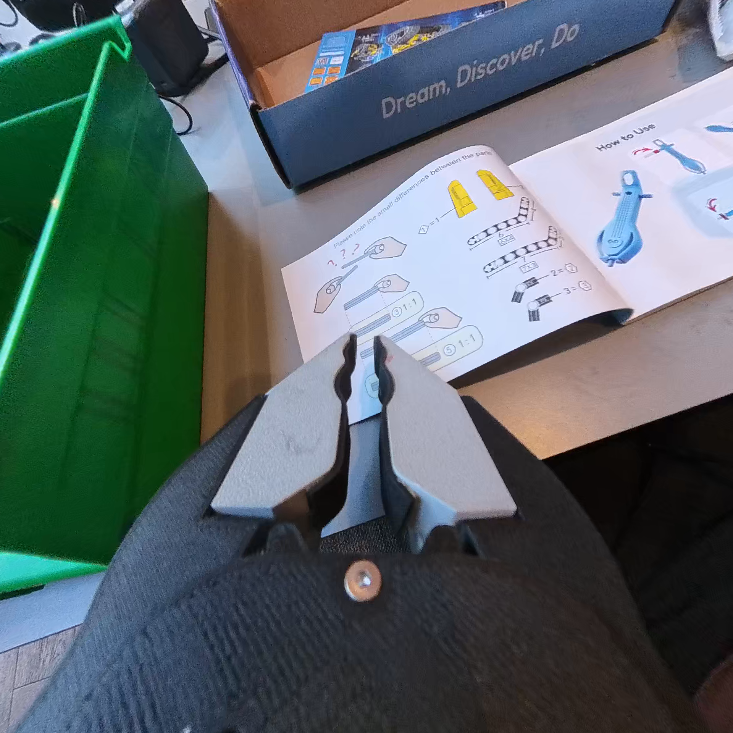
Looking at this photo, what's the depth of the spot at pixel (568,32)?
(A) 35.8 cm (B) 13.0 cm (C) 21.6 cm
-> (C)
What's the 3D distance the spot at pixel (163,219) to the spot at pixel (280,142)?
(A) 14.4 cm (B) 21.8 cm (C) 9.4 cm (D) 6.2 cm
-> (C)
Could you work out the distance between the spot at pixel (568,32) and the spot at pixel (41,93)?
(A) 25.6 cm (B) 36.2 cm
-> (B)
